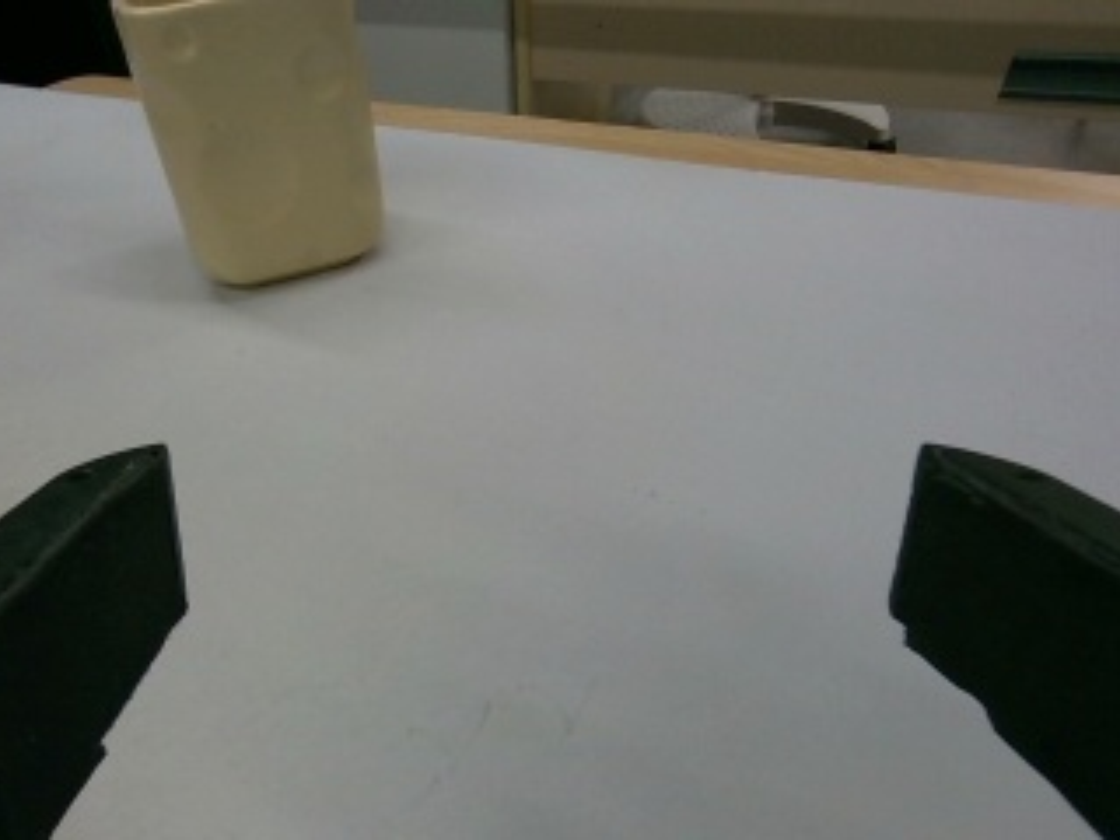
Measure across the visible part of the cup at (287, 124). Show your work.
True span ≈ 7.8 cm
Edges: (158, 147), (369, 110)
Apparent span = √((369 − 158)² + (147 − 110)²) = 214 px
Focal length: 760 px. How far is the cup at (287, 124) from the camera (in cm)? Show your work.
Depth = focal length × true span / apparent span = 760 × 7.8 / 214 = 27.7 cm
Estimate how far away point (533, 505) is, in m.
0.216
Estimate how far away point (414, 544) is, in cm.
20.8
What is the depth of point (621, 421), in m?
0.241
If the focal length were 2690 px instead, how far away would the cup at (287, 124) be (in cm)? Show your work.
Depth = focal length × true span / apparent span = 2690 × 7.8 / 214 = 98.0 cm
